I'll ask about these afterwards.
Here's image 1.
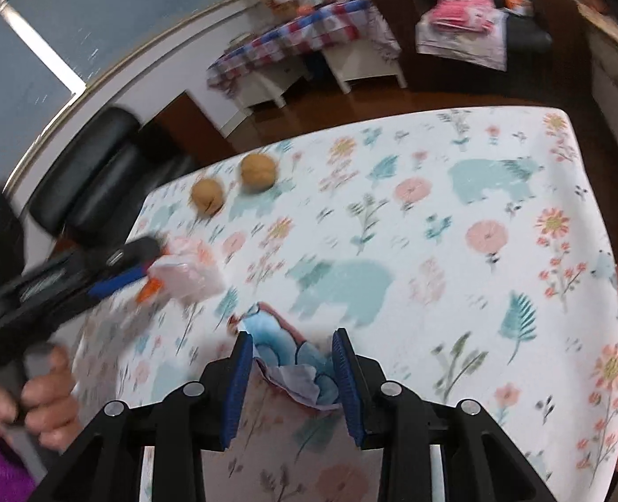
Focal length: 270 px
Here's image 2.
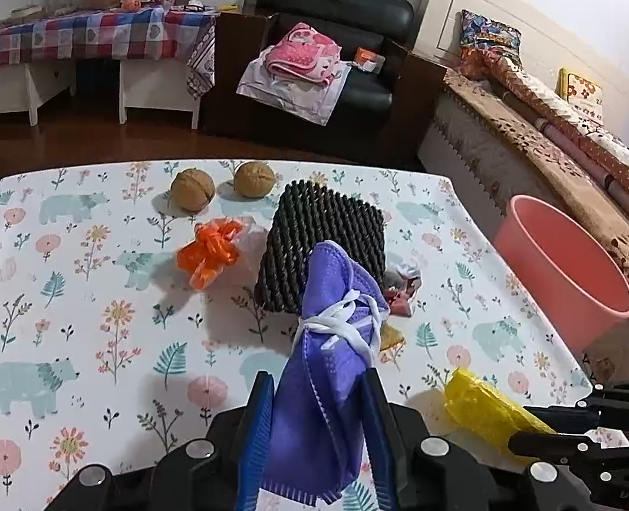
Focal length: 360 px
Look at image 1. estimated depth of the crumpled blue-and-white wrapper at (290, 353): 12.4cm.
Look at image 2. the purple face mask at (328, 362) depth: 11.5cm.
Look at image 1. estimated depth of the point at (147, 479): 12.0cm.
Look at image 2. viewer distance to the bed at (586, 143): 87.2cm.
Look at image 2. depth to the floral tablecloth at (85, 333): 19.3cm.
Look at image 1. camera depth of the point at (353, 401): 7.5cm.
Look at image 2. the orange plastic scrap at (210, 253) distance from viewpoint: 22.3cm.
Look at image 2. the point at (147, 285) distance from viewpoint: 23.4cm.
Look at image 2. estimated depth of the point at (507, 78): 129.9cm.
